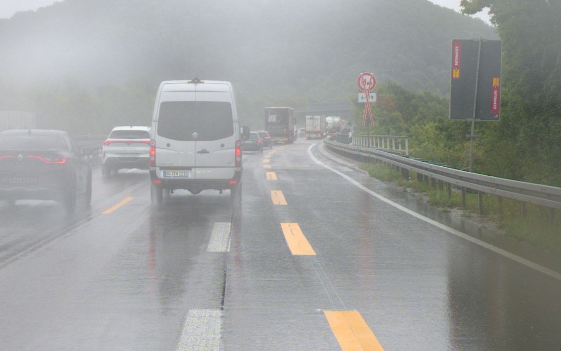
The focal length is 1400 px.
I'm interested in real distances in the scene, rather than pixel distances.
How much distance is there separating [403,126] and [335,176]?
128 inches

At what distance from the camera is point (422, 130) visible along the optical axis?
54014mm

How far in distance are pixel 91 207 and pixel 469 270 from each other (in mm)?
30626

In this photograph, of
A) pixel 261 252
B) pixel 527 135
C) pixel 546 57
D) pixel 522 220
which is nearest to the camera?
pixel 522 220

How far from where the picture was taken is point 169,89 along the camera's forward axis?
2878 cm

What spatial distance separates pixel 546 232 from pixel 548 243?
0.64 m

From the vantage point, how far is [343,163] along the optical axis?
54203 mm

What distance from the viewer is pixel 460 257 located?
176 ft

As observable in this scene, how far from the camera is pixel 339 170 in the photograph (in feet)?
179

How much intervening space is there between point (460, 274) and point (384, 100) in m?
7.24

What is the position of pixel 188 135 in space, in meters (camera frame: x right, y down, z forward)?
(-1.91, -0.83, 29.19)

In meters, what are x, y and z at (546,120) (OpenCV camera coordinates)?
(7.41, -1.52, 39.25)

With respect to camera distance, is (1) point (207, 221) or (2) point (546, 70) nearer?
(1) point (207, 221)

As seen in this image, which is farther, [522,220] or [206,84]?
[206,84]

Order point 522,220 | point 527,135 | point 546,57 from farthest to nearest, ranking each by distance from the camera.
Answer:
point 527,135 > point 546,57 > point 522,220

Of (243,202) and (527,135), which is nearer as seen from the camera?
(243,202)

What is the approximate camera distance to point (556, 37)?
120ft

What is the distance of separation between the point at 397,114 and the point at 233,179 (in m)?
25.8

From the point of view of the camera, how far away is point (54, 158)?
2505cm

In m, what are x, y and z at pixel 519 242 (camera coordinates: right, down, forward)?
(3.64, 1.02, 21.49)

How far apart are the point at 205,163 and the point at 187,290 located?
2606mm

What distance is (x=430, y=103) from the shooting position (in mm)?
53816

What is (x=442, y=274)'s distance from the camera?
53.8 m
